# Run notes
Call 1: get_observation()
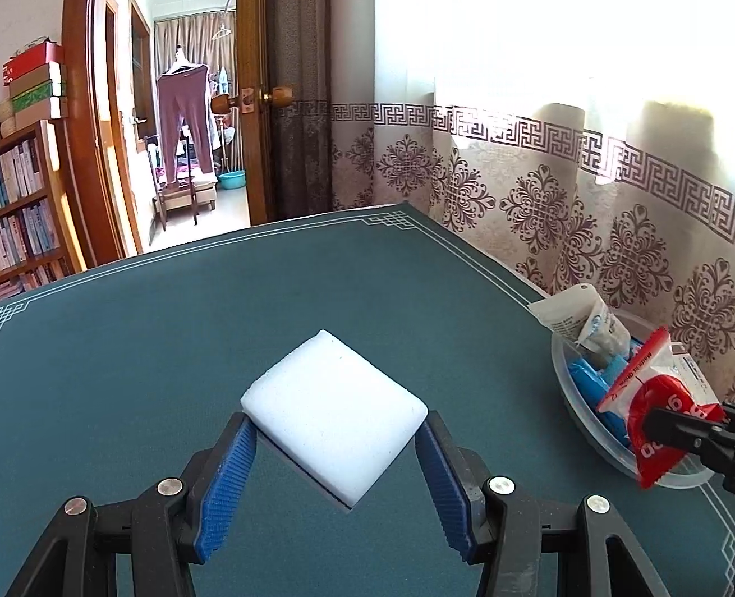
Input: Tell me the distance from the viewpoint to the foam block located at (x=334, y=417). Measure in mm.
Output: Maybe 107 mm.
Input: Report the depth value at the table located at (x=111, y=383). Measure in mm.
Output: I'd say 241 mm.
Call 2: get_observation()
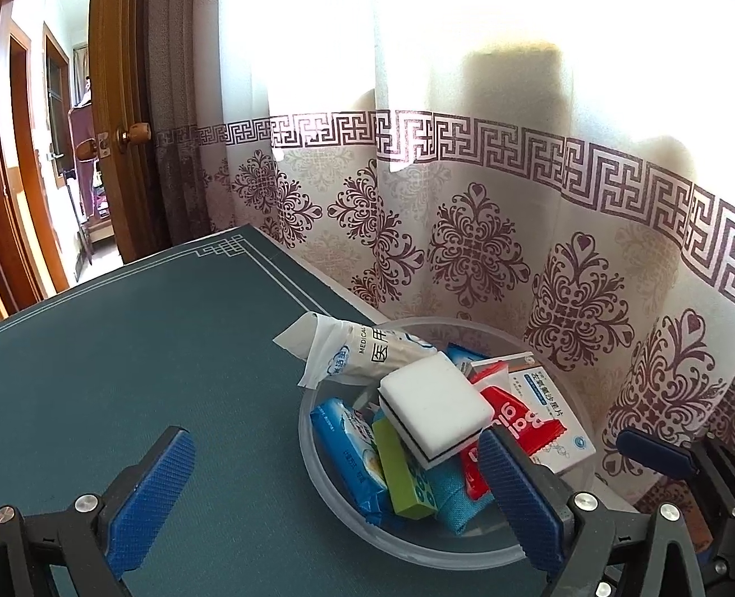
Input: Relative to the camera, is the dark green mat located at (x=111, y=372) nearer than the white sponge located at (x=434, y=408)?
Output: no
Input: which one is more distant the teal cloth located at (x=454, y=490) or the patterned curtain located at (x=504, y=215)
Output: The patterned curtain sits farther back.
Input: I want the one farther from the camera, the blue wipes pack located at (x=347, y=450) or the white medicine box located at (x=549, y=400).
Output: The white medicine box is the more distant one.
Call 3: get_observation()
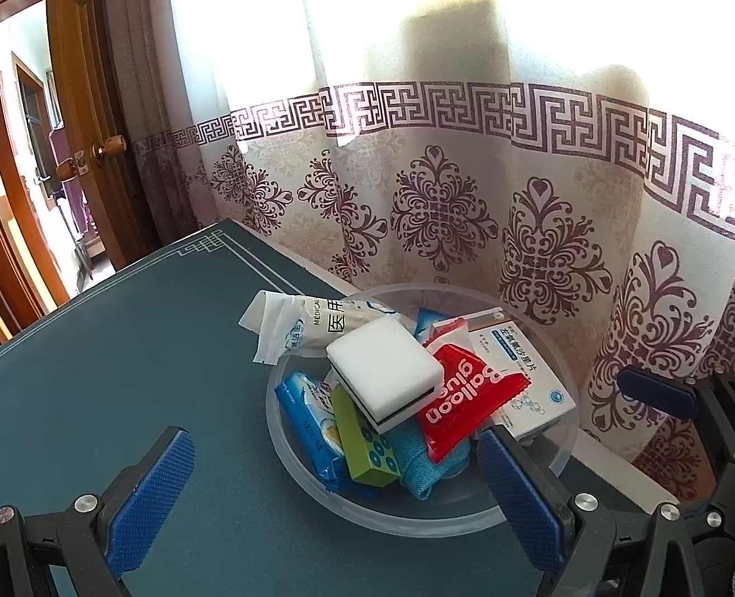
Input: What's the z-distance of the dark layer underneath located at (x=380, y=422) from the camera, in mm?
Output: Its depth is about 165 mm.
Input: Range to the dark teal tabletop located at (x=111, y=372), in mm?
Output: Roughly 295 mm.
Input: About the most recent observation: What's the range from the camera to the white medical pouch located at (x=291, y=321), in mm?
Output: That's 222 mm.
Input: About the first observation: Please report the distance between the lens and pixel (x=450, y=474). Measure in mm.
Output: The depth is 82 mm.
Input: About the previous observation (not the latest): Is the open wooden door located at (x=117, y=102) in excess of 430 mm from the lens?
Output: yes
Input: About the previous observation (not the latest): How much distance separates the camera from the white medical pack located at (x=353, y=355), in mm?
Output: It's about 222 mm away.
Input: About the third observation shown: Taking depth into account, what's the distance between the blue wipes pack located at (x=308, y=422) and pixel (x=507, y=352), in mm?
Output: I'd say 139 mm.
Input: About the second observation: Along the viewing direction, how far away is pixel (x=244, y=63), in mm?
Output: Estimated at 546 mm.
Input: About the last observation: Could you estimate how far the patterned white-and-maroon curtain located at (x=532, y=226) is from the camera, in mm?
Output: The camera is 242 mm from the patterned white-and-maroon curtain located at (x=532, y=226).
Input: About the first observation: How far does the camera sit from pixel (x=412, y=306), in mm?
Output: Around 364 mm.
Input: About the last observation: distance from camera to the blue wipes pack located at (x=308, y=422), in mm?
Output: The blue wipes pack located at (x=308, y=422) sits about 191 mm away.
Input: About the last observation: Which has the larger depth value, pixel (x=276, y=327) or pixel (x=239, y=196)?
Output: It would be pixel (x=239, y=196).
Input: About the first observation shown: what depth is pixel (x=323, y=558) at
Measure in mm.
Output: About 153 mm from the camera.
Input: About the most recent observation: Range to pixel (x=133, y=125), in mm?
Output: The camera is 757 mm from pixel (x=133, y=125).
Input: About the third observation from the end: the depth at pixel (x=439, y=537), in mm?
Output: Approximately 167 mm.
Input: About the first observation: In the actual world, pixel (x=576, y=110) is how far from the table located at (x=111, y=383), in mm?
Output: Best guess: 647 mm.
